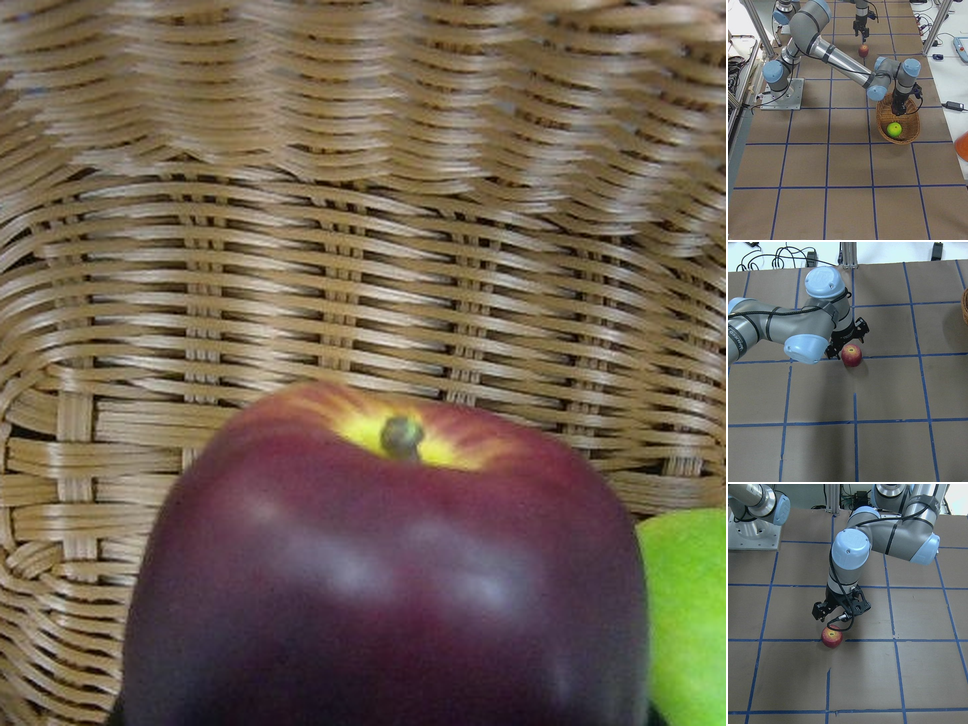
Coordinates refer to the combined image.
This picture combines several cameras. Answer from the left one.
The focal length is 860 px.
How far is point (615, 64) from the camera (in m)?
0.174
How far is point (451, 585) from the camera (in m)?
0.115
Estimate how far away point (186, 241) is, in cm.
21.2
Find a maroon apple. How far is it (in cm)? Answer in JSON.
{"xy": [388, 643], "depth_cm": 11.5}
